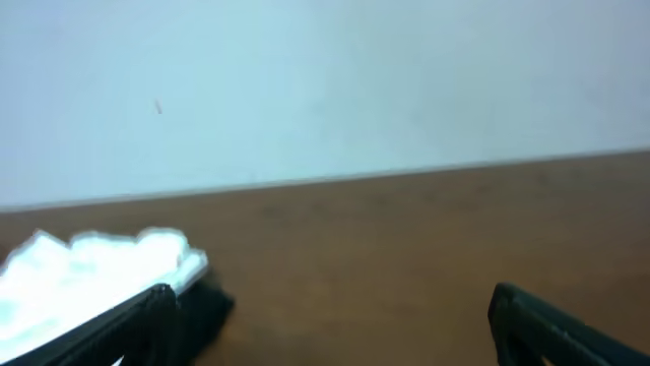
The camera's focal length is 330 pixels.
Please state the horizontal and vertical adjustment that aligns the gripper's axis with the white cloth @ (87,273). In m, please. Go 0.233m left and 0.146m down.
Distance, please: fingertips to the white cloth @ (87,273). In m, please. 0.325m away.
